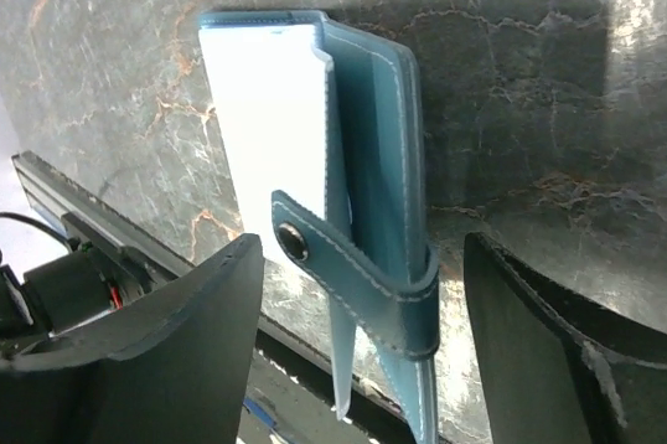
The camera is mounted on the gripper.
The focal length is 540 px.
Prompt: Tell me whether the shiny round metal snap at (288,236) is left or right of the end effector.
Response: left

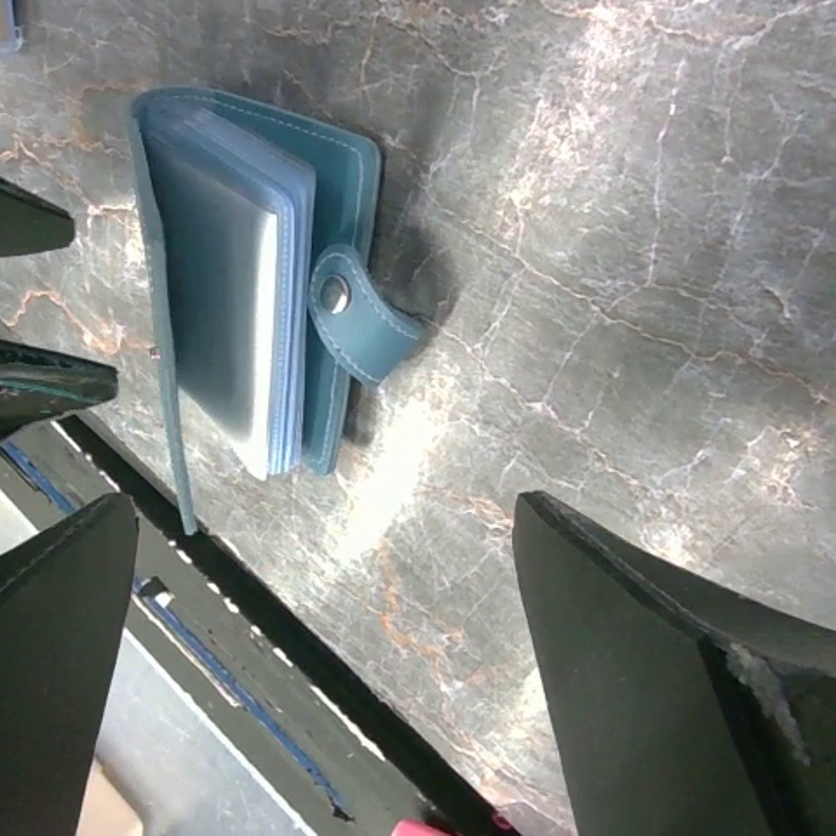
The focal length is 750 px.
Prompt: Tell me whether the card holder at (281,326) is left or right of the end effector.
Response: left

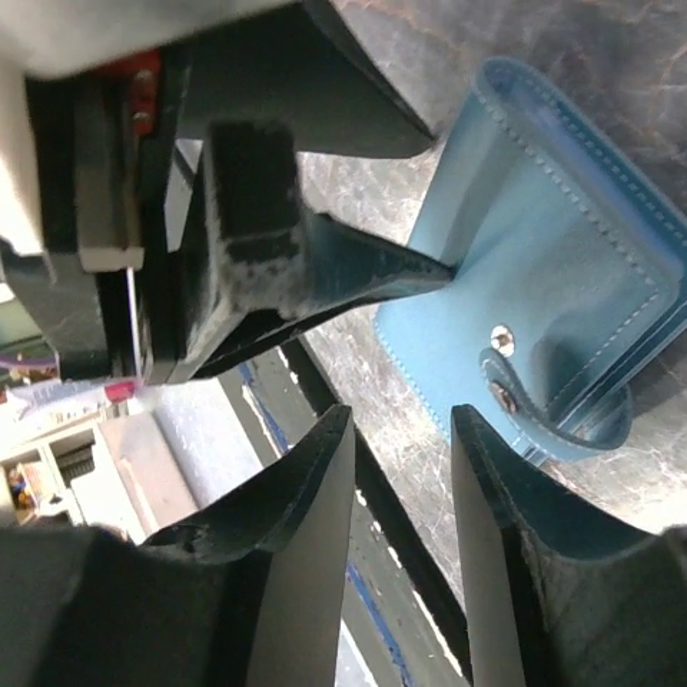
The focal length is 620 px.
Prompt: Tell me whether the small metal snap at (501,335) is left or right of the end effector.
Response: right

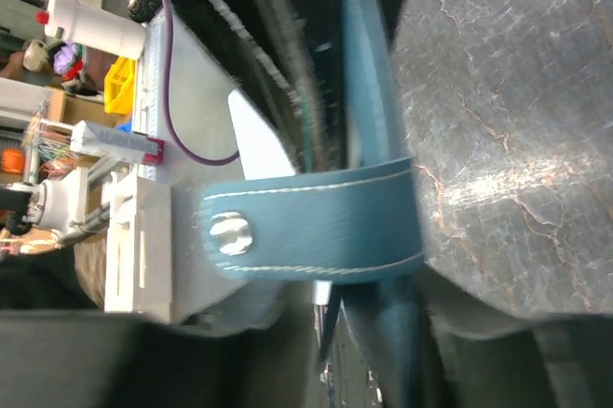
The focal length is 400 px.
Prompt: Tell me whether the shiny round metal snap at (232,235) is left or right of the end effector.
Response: left

